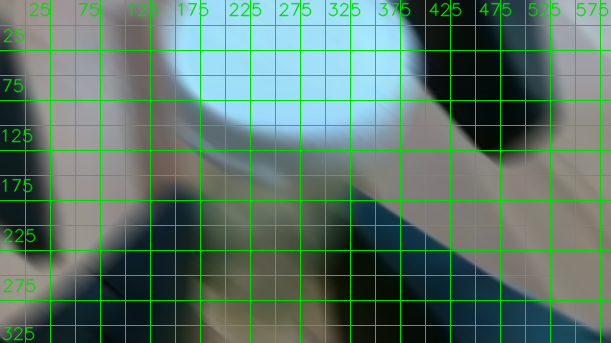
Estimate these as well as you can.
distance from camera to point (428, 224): 25.3 cm
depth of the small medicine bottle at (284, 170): 7.0 cm
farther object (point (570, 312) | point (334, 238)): Point (570, 312)
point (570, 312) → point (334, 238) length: 17.1 cm
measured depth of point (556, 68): 30.9 cm
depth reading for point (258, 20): 7.2 cm
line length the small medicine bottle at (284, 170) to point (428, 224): 18.9 cm
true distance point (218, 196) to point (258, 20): 2.2 cm
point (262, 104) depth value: 6.7 cm
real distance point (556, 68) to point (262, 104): 27.2 cm
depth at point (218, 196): 8.1 cm
